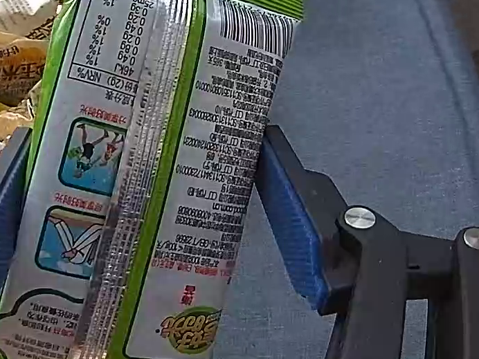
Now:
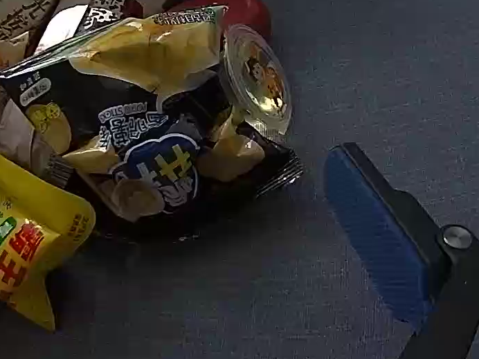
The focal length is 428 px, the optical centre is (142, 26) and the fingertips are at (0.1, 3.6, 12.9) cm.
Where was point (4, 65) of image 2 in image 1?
[47, 59]
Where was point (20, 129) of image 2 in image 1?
[67, 114]
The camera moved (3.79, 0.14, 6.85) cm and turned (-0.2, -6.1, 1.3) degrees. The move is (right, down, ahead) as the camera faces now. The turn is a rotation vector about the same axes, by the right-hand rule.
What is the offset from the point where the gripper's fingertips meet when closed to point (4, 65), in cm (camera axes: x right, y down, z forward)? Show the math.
Same point in image 1: (47, 59)
Lens distortion: small
With the camera's turn undone = (47, 59) rotated by (0.2, 6.1, -1.3) degrees = (95, 59)
Disparity in x = 95 - 4 = 91 px
Pixels from centre = 95 - 142 = -47 px
Depth = (focal length * move right - pixels from centre * move ahead) / disparity = (428 * 3.79 - (-47) * 6.85) / 91 = (1622.12 - (-321.95)) / 91 = 1944.07 / 91 = 21.4 cm
Right of the camera ~ -7.2 cm
Down from the camera ~ 2.0 cm
From the fingertips = (right, down, depth) - fingertips = (-7.2, 2.0, 21.4) - (0.1, 3.6, 12.9) = (-7.3, -1.6, 8.5) cm
If I closed now, would that point be between the fingertips? no
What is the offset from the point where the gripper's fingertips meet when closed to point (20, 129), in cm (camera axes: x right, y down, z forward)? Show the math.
Same point in image 1: (67, 114)
Lens distortion: small
With the camera's turn undone = (67, 114) rotated by (0.2, 6.1, -1.3) degrees = (115, 112)
Disparity in x = 115 - 20 = 95 px
Pixels from centre = 115 - 142 = -27 px
Depth = (focal length * move right - pixels from centre * move ahead) / disparity = (428 * 3.79 - (-27) * 6.85) / 95 = (1622.12 - (-184.95)) / 95 = 1807.07 / 95 = 19.0 cm
Right of the camera ~ -5.7 cm
Down from the camera ~ 4.8 cm
From the fingertips = (right, down, depth) - fingertips = (-5.7, 4.8, 19.0) - (0.1, 3.6, 12.9) = (-5.8, 1.2, 6.1) cm
If I closed now, would that point be between the fingertips? no
